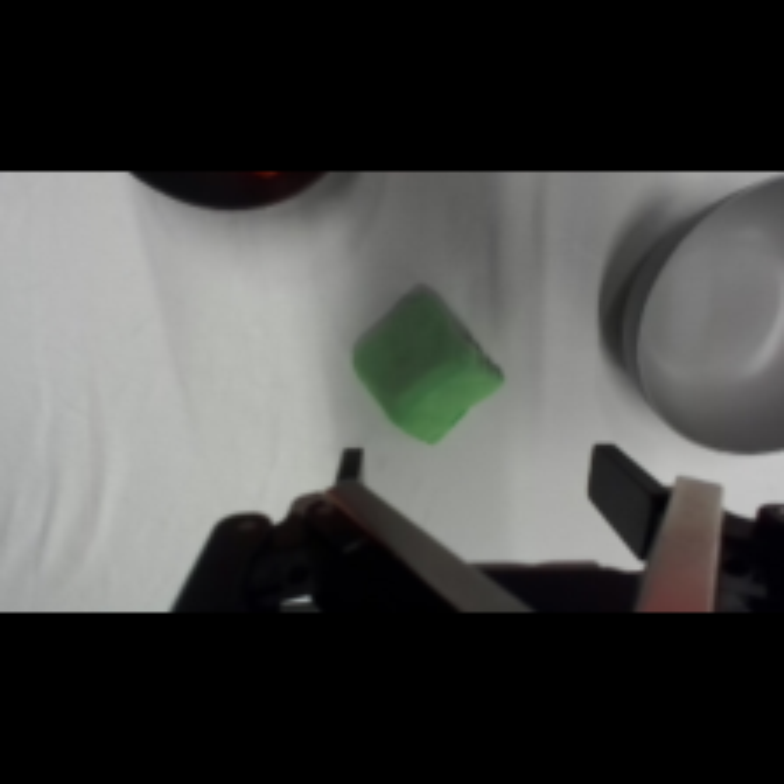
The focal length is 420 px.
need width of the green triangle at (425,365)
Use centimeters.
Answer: 8.3 cm
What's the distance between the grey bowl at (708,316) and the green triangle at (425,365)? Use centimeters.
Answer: 21.7 cm
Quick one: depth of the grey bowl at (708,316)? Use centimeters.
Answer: 31.5 cm
